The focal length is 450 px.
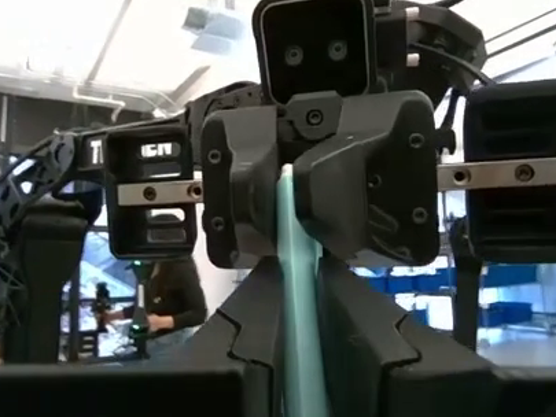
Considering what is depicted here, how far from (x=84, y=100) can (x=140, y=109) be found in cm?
44.5

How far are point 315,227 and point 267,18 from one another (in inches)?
4.66

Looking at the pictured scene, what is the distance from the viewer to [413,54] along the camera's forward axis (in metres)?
0.236

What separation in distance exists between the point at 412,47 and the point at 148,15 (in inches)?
114.80

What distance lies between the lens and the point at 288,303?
0.315ft

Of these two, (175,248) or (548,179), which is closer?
(548,179)

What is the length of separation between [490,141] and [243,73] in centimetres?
338.0

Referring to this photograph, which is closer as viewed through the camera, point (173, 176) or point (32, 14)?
point (173, 176)

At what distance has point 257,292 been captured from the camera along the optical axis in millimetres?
84

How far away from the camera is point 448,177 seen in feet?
0.535

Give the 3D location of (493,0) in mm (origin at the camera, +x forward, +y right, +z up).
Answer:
(2693, 1301, 1257)

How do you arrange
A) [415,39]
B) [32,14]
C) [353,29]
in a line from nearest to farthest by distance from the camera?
[353,29]
[415,39]
[32,14]

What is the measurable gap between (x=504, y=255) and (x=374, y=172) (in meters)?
0.055

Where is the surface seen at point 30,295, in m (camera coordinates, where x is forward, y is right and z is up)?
(0.393, -0.223, -0.079)

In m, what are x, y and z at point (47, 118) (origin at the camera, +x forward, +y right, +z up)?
(3.378, -1.796, 0.700)

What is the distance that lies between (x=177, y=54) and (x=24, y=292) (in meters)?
3.090

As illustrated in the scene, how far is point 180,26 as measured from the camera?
2487mm

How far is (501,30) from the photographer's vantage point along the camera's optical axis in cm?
270.0

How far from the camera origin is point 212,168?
0.551 feet

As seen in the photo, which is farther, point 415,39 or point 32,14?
point 32,14

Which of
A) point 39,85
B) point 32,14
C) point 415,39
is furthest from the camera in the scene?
point 39,85

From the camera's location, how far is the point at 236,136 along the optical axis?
160 millimetres

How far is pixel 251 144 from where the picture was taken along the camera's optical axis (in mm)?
153
